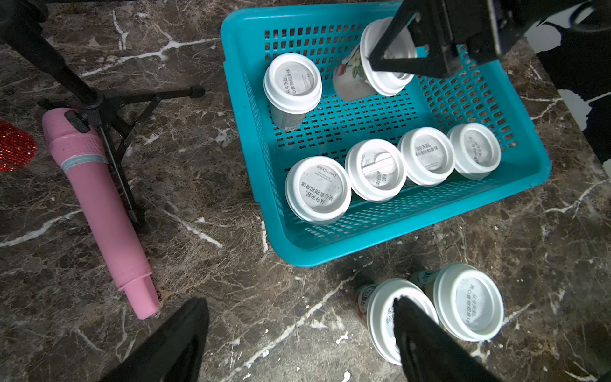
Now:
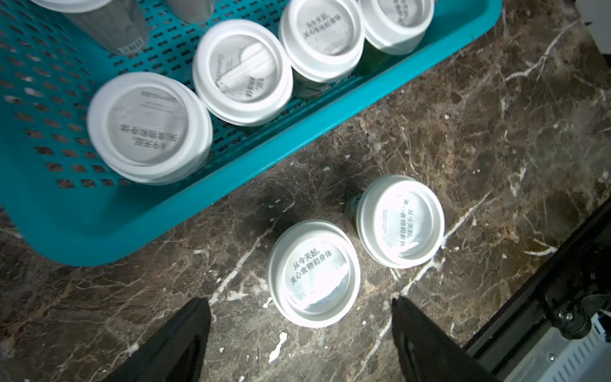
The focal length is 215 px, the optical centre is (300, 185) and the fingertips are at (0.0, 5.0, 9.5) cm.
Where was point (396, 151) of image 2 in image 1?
[454, 244]
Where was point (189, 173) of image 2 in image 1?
[332, 223]
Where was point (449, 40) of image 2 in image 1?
[513, 185]
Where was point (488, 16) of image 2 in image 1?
[541, 174]
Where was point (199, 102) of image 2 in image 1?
[348, 180]
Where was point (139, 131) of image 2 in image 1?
[310, 188]
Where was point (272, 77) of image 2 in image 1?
[392, 175]
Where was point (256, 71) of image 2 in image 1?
[384, 169]
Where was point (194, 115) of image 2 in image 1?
[348, 188]
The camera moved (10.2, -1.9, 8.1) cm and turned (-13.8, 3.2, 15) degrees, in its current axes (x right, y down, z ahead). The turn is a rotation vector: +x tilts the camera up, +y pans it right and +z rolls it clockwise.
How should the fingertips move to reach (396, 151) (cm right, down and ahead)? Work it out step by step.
Match in image 1: (454, 244)
Lens distortion: small
Without the rotation = (454, 244) rotated by (13.8, -3.2, -15) degrees = (437, 152)
Shift in x = 437 - 396 = 41 px
Pixels from centre = 437 - 300 = 137 px
Depth = (focal length * move right - pixels from centre * move ahead) / shift = (215 * 10.2 - 137 * 8.1) / 41 = (2193 - 1109.7) / 41 = 1083.3 / 41 = 26.4 cm
Right of the camera ≈ 11.9 cm
Down from the camera ≈ -3.9 cm
From the fingertips = (right, down, depth) - fingertips = (11.9, -3.9, 26.4) - (0.0, 5.0, 9.5) = (11.9, -8.9, 16.9) cm
Between the fingers? no
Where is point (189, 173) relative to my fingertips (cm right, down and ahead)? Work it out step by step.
Match in image 1: (332, 223)
Lens distortion: small
Without the rotation = (332, 223) rotated by (13.8, -3.2, -15) degrees = (322, 163)
Shift in x = 322 - 189 = 133 px
Pixels from centre = 322 - 300 = 22 px
Depth = (focal length * move right - pixels from centre * move ahead) / shift = (215 * 10.2 - 22 * 8.1) / 133 = (2193 - 178.2) / 133 = 2014.8 / 133 = 15.1 cm
Right of the camera = (x - centre x) * depth / focal length = (189 - 300) * 15.1 / 215 = -7.8 cm
Down from the camera = (y - centre y) * depth / focal length = (173 - 185) * 15.1 / 215 = -0.8 cm
From the fingertips = (right, down, depth) - fingertips = (-7.8, -0.8, 15.1) - (0.0, 5.0, 9.5) = (-7.8, -5.8, 5.6) cm
Between the fingers? no
